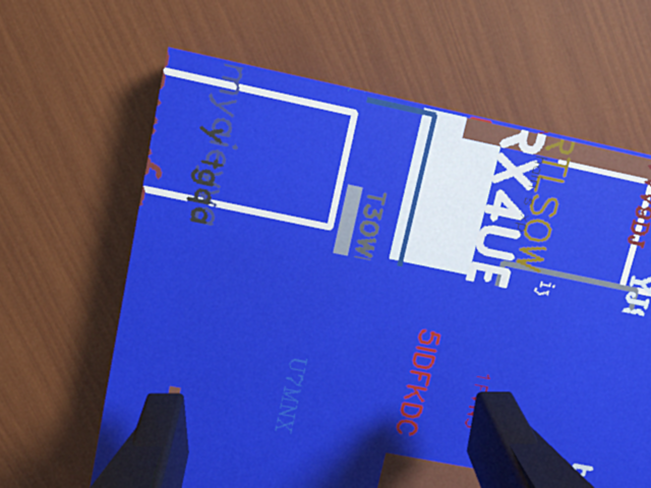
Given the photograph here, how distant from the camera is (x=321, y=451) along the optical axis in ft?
0.483

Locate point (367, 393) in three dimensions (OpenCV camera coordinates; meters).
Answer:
(0.011, 0.038, 0.146)

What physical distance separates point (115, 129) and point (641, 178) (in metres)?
0.134

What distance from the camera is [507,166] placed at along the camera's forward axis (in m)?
0.142

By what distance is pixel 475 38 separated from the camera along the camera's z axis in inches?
5.99

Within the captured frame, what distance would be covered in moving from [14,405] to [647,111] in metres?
0.191

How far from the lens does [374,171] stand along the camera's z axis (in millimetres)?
139

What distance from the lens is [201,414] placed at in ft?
0.469

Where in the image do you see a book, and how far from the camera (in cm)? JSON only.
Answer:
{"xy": [414, 291], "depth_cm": 14.4}

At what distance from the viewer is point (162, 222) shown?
136 millimetres

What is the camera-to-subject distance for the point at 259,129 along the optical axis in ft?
0.443

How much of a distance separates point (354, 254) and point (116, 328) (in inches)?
2.70

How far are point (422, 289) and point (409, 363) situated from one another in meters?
0.019

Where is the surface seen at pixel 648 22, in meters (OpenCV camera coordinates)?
(0.086, -0.059, 0.156)

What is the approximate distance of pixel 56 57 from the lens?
5.63 inches
